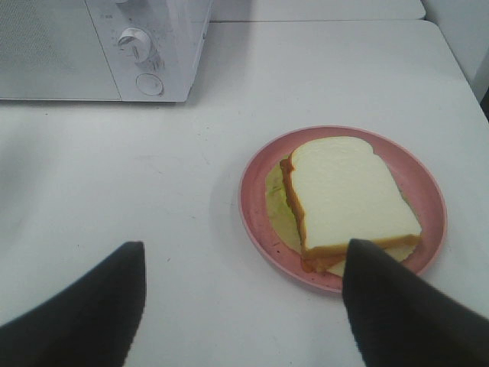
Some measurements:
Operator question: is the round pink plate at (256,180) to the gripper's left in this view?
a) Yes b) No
b) No
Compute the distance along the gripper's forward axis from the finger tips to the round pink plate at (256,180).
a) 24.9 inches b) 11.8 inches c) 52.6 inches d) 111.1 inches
b) 11.8 inches
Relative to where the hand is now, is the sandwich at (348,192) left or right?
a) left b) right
b) right
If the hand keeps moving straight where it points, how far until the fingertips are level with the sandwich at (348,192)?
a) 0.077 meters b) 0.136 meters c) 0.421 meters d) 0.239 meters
d) 0.239 meters
